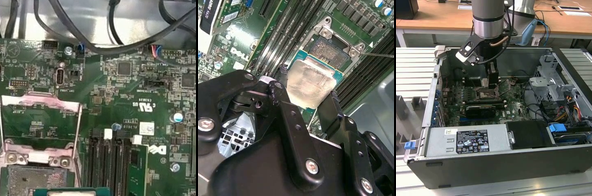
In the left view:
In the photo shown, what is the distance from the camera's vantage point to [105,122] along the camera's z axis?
243 mm

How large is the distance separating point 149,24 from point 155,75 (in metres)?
0.054

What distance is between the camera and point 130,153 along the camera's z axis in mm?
231

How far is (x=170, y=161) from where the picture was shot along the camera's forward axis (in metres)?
0.247

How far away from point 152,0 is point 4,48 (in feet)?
0.500

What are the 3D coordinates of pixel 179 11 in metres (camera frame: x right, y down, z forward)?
(0.079, -0.084, 0.282)

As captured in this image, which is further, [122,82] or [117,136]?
[122,82]

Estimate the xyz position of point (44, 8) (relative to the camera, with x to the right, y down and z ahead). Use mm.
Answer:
(-53, -88, 262)

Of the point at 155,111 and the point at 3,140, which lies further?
the point at 155,111

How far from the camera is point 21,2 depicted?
261 mm

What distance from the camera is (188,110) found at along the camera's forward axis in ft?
0.836

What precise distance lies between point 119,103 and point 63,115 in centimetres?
5.2

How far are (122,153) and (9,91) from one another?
0.373 feet

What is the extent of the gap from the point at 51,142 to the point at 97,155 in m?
0.042

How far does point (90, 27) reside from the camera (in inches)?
10.46

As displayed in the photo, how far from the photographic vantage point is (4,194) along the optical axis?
0.723ft

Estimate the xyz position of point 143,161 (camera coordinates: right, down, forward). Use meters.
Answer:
(0.035, 0.049, 0.212)

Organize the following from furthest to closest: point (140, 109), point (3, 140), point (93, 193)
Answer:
1. point (140, 109)
2. point (3, 140)
3. point (93, 193)

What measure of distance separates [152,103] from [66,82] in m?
0.079

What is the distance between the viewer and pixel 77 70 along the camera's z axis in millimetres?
245

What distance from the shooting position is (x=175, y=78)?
0.257 meters

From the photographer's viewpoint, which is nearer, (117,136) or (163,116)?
(117,136)

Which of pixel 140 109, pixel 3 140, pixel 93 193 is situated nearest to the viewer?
pixel 93 193
